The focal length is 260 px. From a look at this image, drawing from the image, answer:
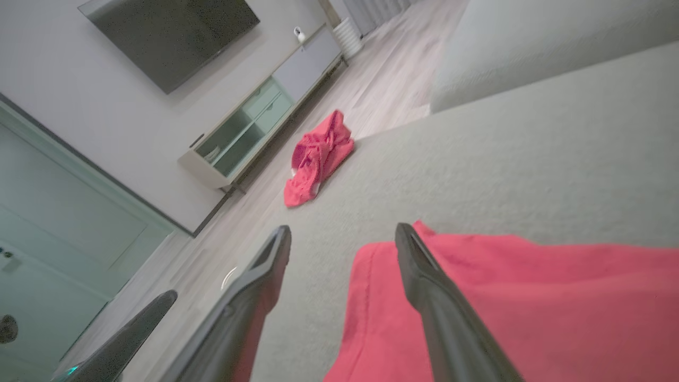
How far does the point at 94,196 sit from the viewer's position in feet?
7.30

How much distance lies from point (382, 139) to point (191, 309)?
141.4 cm

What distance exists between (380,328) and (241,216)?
181.3 centimetres

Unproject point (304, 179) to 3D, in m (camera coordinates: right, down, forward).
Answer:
(-0.060, -0.057, 0.447)

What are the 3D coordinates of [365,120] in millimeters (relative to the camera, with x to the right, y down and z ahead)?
(156, -552, 1570)

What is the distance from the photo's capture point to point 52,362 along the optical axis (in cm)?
207.1

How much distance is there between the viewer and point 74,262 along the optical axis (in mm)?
2157

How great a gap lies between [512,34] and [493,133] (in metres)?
0.31

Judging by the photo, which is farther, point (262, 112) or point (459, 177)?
point (262, 112)

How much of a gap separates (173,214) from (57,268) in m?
1.11

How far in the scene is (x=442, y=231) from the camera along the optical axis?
0.726ft

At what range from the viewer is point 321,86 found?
3095mm

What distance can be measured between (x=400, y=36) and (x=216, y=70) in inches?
67.00

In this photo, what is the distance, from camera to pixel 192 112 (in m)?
2.19

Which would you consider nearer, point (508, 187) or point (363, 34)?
point (508, 187)

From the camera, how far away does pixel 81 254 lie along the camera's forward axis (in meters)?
2.19

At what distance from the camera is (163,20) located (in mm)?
1954

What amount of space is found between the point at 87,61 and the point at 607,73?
8.795ft

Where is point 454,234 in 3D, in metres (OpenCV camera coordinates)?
(0.088, 0.017, 0.200)

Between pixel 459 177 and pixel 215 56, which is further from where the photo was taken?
pixel 215 56

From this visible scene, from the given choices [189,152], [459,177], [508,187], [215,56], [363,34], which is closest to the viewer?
[508,187]

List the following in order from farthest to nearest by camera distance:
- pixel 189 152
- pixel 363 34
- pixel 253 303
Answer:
pixel 363 34
pixel 189 152
pixel 253 303

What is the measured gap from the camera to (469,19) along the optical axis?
23.85 inches
